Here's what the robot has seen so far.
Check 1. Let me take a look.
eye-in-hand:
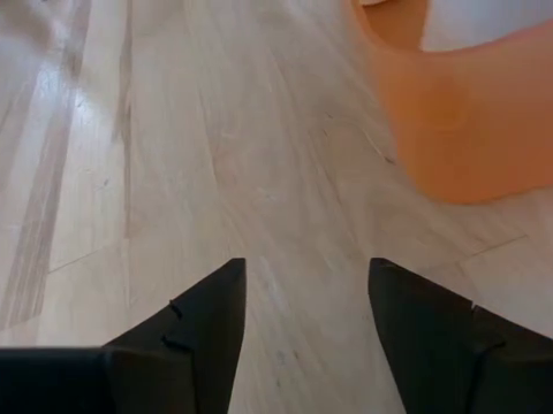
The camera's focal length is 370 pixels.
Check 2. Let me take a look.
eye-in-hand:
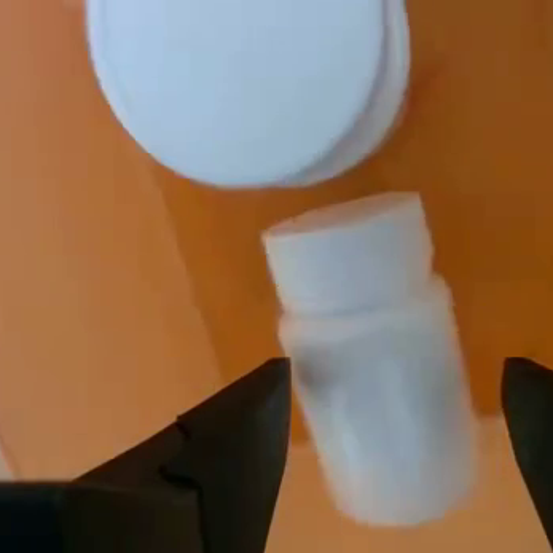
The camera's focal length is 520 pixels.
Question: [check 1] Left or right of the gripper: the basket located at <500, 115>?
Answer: I'd say right.

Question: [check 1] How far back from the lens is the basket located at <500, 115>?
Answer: 3.5 inches from the camera.

